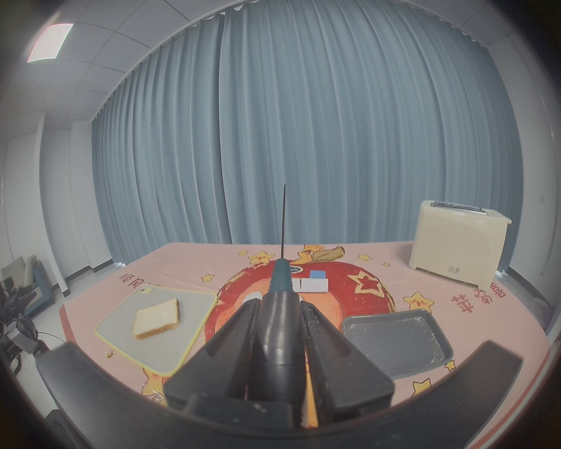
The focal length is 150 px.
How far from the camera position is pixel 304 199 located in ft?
3.224

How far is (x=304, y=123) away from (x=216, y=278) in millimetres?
970

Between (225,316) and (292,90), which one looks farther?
(292,90)

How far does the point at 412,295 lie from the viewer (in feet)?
0.732

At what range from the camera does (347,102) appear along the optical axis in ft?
2.431

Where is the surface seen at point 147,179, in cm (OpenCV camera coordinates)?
(-136.2, -45.3, 121.1)

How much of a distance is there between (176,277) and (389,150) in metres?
1.233

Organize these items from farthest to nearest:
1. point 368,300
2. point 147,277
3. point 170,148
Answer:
point 170,148 → point 147,277 → point 368,300

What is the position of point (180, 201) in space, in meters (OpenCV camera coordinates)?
(-0.899, -0.206, 1.209)

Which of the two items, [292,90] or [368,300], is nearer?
[368,300]

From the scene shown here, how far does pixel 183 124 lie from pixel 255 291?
139.4 centimetres

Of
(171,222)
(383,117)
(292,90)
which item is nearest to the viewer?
(383,117)

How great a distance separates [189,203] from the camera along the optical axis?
1.174 meters

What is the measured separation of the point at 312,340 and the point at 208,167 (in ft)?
3.937

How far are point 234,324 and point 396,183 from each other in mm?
1134

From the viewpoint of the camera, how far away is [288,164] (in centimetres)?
93.3

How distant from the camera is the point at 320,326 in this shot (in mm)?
61

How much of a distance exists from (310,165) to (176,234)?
1331mm

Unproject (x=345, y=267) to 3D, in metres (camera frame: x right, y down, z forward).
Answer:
(0.169, 0.111, 0.365)

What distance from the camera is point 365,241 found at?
0.953m

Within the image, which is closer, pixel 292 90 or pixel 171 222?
pixel 292 90

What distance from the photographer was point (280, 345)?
54 millimetres

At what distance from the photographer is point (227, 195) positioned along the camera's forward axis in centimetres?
101.4
